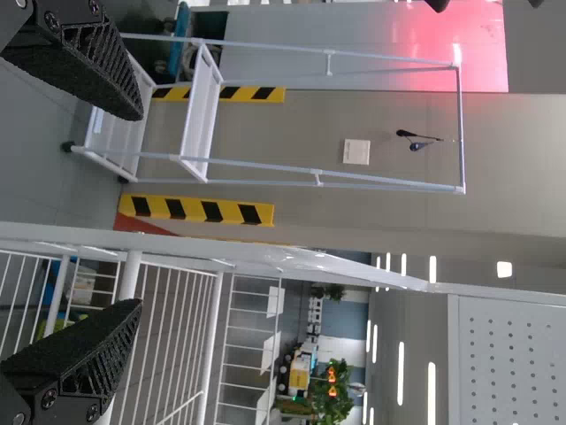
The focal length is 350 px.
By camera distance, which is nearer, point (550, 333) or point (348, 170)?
point (550, 333)

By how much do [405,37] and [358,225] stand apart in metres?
1.04

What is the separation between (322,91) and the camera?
5.744 feet

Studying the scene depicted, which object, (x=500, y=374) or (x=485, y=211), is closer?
(x=500, y=374)

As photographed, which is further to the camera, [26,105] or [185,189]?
[185,189]

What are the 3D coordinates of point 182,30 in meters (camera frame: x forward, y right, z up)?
(1.929, -0.558, 0.999)

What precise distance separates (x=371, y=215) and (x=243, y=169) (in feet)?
2.10

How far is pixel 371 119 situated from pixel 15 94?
1.43 metres

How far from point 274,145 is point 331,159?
0.938 ft

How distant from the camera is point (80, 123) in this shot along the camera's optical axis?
1455 mm

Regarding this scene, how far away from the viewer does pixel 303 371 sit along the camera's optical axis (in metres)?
7.63

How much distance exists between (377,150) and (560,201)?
78.3cm

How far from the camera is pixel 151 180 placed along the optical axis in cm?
172.6

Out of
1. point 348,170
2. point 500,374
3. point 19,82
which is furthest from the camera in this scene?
point 348,170

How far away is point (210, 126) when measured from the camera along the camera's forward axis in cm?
165.8

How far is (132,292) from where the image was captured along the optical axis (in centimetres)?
30.1

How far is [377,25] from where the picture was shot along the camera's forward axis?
1.84 m

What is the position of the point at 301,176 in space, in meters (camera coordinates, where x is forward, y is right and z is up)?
(1.624, 0.087, 0.151)

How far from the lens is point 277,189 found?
5.392 ft

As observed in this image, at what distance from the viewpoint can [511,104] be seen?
5.213 feet

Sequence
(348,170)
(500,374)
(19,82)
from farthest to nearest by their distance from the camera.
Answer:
(348,170)
(19,82)
(500,374)

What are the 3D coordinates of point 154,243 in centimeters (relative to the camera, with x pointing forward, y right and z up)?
(30.0, -11.1, -3.0)

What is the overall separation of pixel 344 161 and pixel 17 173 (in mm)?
1287
